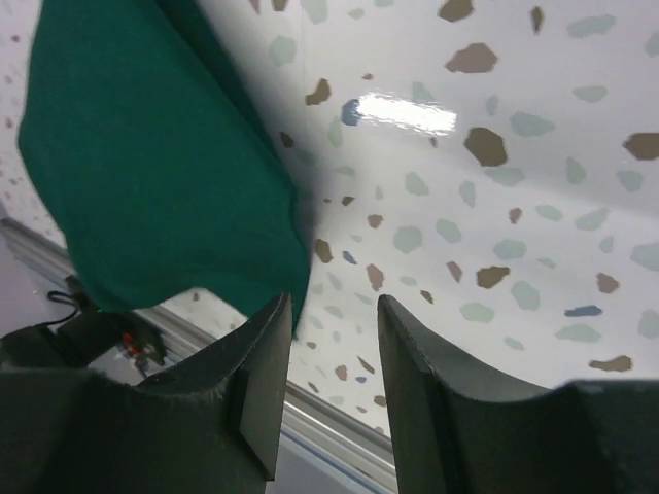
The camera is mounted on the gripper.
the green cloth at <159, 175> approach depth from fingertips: 11.8 cm
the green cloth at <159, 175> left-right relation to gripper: left
